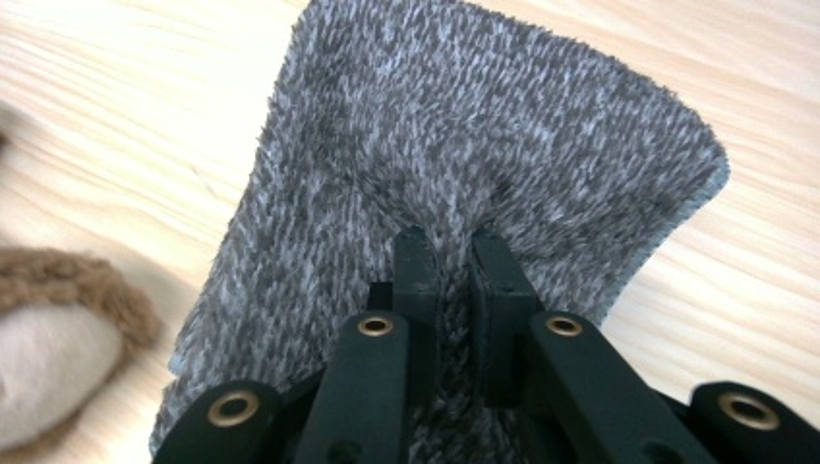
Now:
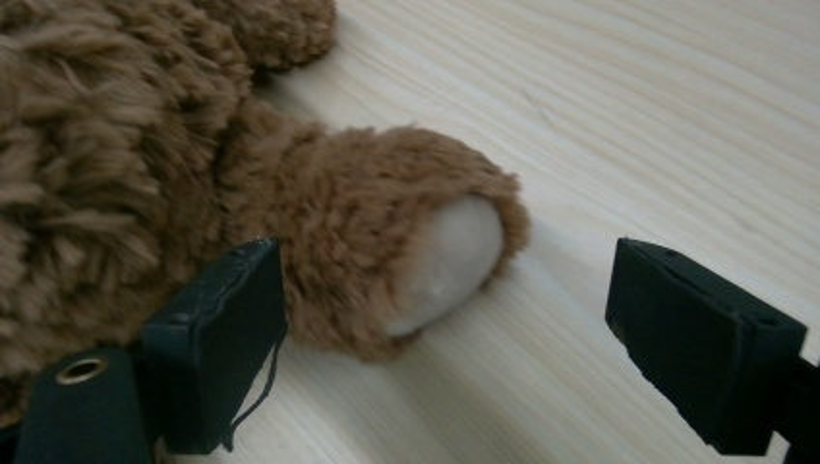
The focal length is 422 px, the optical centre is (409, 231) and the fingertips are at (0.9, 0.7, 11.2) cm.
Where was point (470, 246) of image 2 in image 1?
[40, 355]
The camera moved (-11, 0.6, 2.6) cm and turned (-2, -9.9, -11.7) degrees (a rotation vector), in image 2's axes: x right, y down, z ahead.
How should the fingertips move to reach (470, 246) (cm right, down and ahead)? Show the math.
Same point in image 1: (40, 355)
Lens distortion: small
Corrected for the turn = (40, 355) rotated by (2, 9.9, 11.7) degrees = (141, 265)
Shift in x = 141 − 470 = -329 px
Pixels from centre = 141 − 409 = -268 px
Depth = (focal length × move right − pixels from centre × move ahead) / shift = (422 × (-11) − (-268) × 2.6) / (-329) = (-4642 − (-696.8)) / (-329) = -3945.2 / (-329) = 12.0 cm
Right of the camera = (x − centre x) × depth / focal length = (470 − 409) × 12.0 / 422 = 1.7 cm
Down from the camera = (y − centre y) × depth / focal length = (246 − 231) × 12.0 / 422 = 0.4 cm
Offset = (right, down, depth) − fingertips = (1.7, 0.4, 12.0) − (0.9, 0.7, 11.2) = (0.8, -0.3, 0.8) cm
Would the fingertips close on that exact spot? maybe
